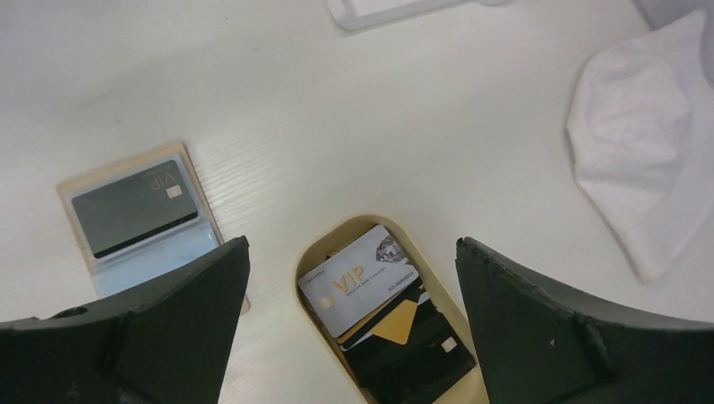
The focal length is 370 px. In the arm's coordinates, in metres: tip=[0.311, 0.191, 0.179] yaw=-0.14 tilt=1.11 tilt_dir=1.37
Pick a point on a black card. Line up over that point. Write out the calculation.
Black card: at (142, 205)
Going straight down, the gripper lands at: (328, 263)
Offset right in the picture: about -0.153 m
Offset up in the picture: about 0.047 m
Picture right, in the arm's axes = (cos(yaw), sin(yaw)) = (cos(-0.14), sin(-0.14)) = (0.990, -0.140)
Picture up, in the arm's axes = (-sin(yaw), cos(yaw)) = (0.140, 0.990)
Move = offset right * picture right + offset up * picture up = -0.153 * (0.990, -0.140) + 0.047 * (0.140, 0.990) = (-0.145, 0.068) m
New position = tip + move = (0.311, 0.191) + (-0.145, 0.068) = (0.166, 0.259) m
Distance to move = sqrt((-0.145)^2 + 0.068^2) = 0.160 m
Lined up before moving (within 0.02 m)? 0.160 >= 0.02, so no
